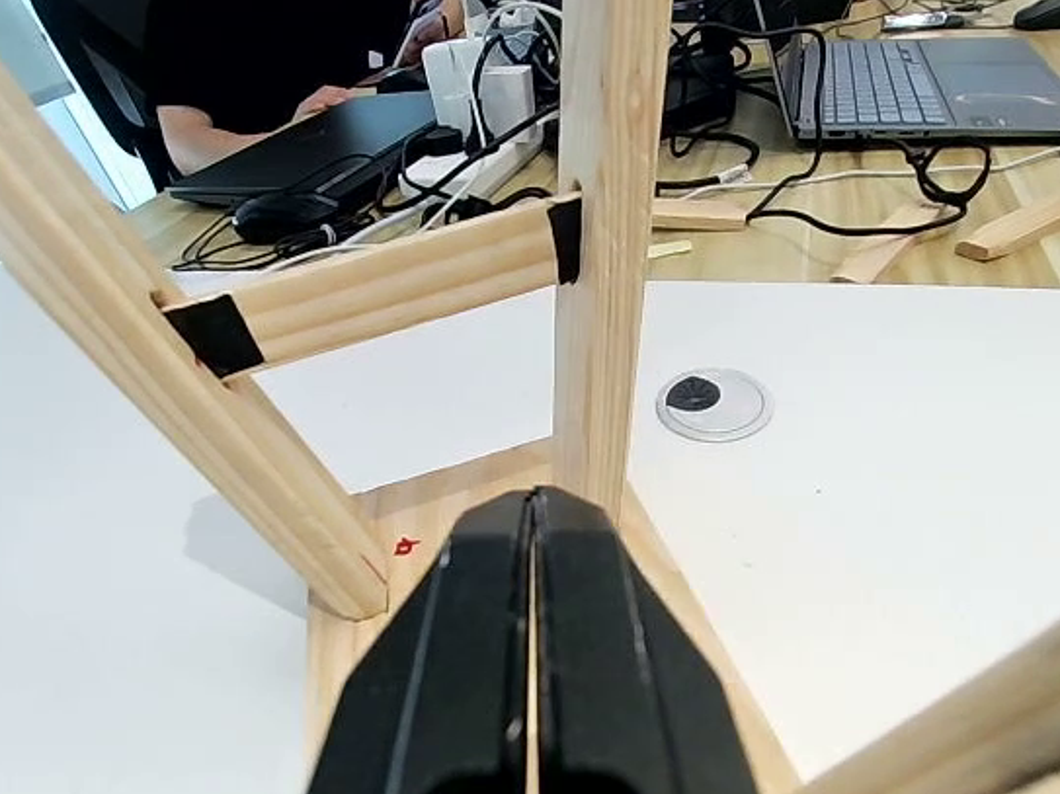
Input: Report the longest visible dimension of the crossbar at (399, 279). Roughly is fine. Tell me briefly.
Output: Looks like 110 mm.
